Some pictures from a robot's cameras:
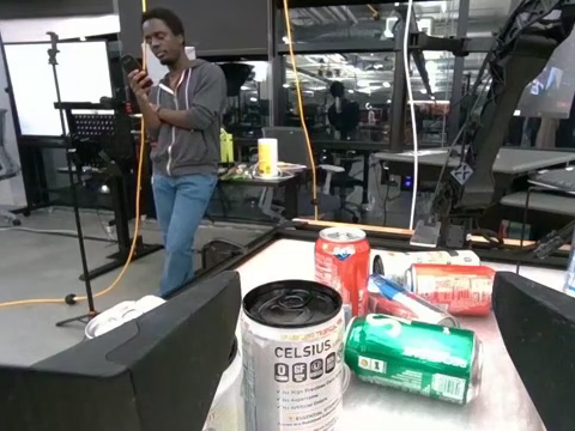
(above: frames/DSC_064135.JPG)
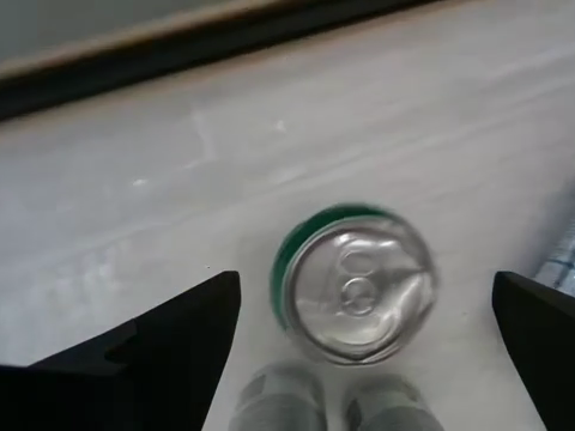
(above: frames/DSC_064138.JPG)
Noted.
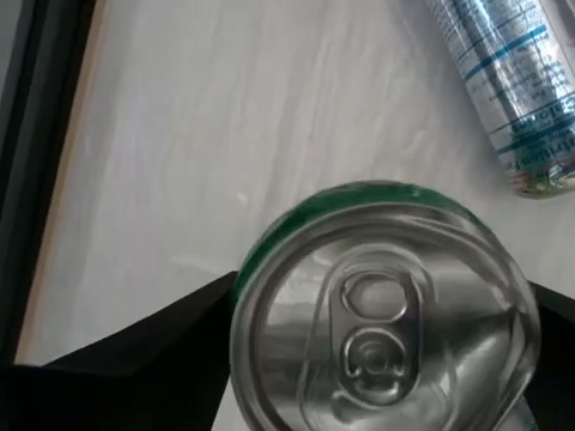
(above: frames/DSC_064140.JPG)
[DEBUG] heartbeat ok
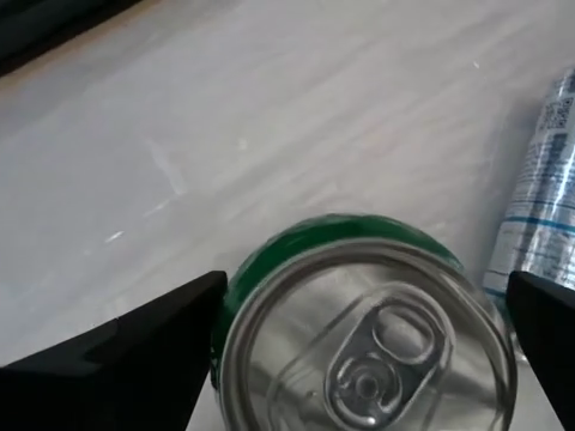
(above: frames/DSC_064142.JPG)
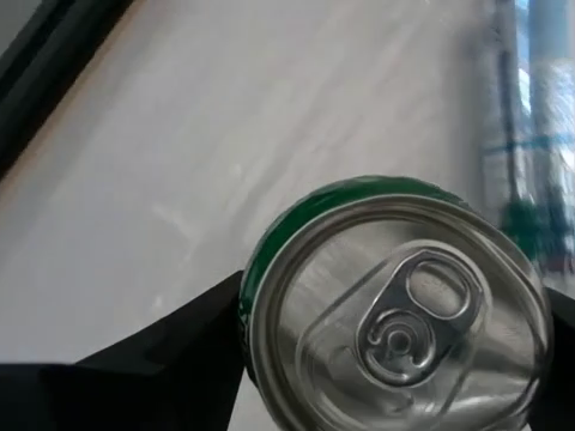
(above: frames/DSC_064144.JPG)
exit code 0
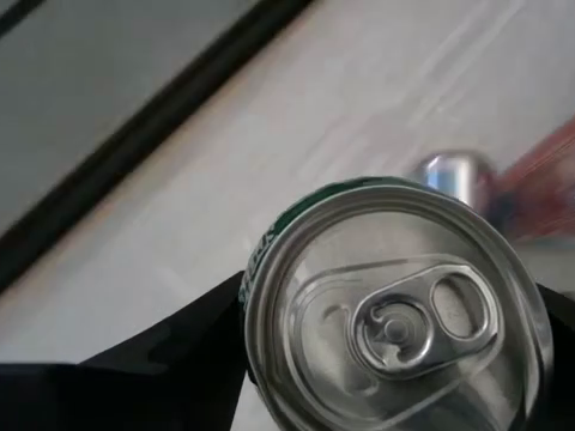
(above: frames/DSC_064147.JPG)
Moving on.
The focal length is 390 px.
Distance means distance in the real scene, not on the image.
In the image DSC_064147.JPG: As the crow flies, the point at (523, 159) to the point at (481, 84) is 0.1 meters.
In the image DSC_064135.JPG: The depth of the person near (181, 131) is 1.9 meters.
